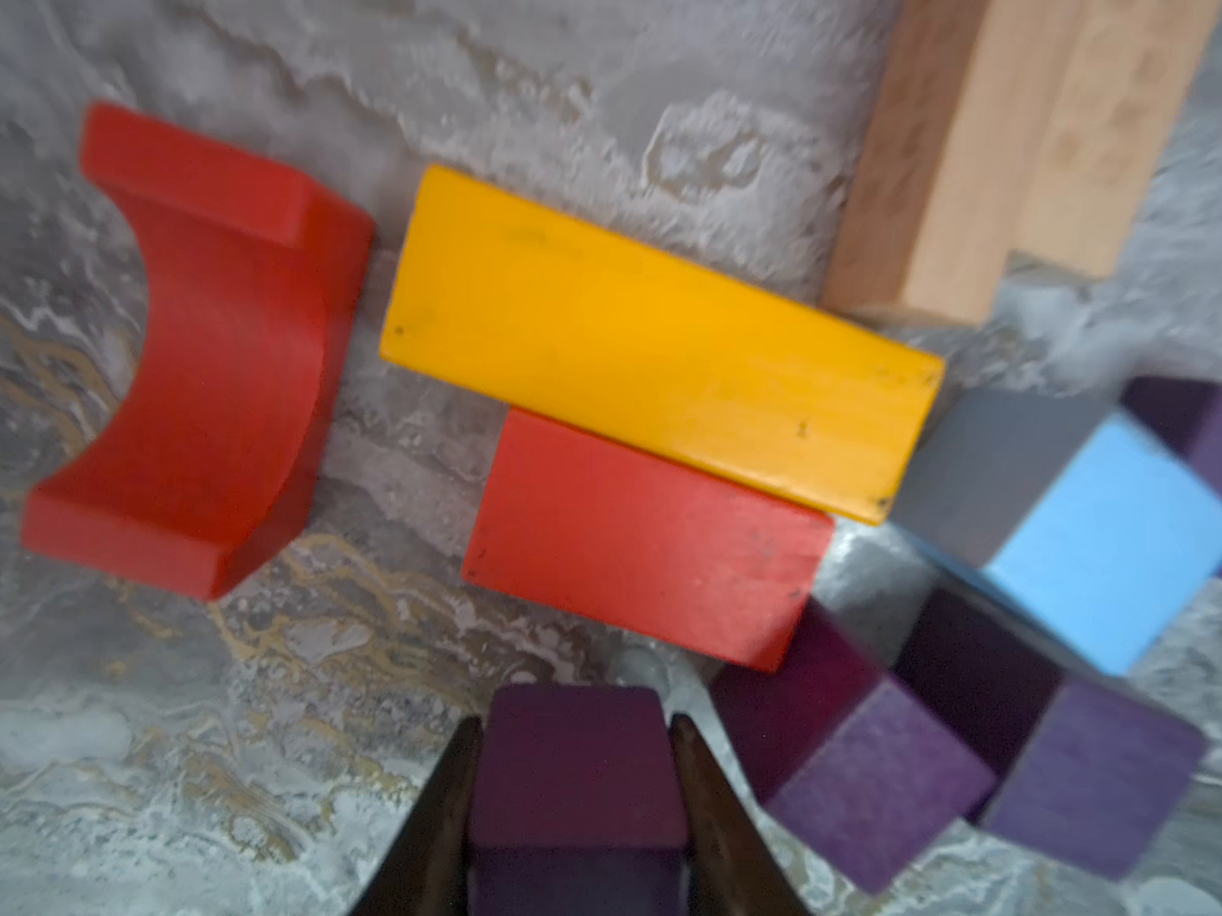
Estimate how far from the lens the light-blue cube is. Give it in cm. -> 7.9 cm
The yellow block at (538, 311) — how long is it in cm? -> 8.9 cm
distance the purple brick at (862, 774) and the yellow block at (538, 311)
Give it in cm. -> 8.6 cm
